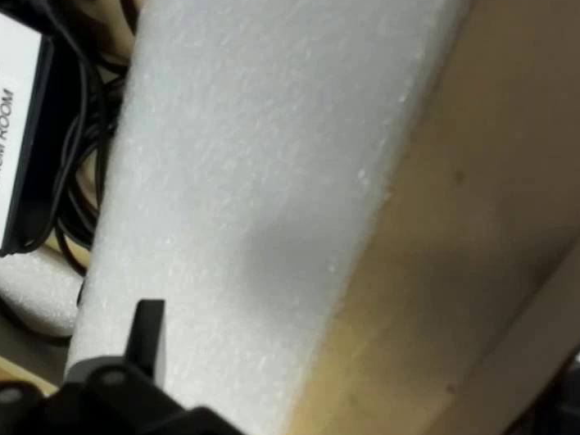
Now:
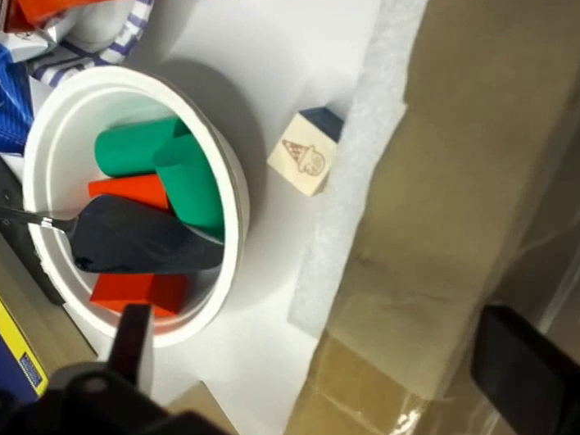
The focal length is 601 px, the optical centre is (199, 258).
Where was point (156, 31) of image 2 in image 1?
out of view
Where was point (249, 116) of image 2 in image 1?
out of view
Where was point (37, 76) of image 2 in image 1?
out of view
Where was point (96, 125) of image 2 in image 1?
out of view
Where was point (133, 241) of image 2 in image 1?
out of view
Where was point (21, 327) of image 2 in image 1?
out of view
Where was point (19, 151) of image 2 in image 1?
out of view
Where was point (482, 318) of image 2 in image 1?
moved
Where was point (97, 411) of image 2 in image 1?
on the gripper
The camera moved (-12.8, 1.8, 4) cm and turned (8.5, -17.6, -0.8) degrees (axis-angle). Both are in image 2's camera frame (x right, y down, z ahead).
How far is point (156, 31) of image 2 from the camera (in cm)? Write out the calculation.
In image 1: out of view, so can't triangulate
Depth ~ 35.3 cm
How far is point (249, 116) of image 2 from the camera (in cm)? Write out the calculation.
In image 1: out of view, so can't triangulate
Depth ~ 33.4 cm
